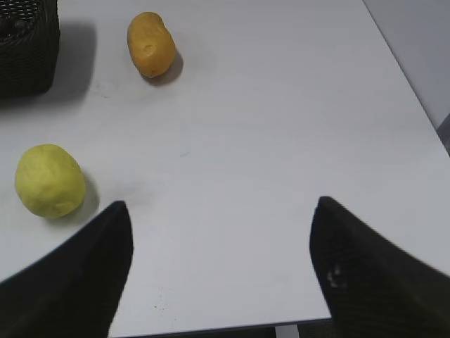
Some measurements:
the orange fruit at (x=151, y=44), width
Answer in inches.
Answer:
~2.1 in
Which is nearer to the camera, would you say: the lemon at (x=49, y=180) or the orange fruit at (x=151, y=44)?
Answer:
The lemon
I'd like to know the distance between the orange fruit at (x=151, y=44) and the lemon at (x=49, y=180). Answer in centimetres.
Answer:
~19.5 cm
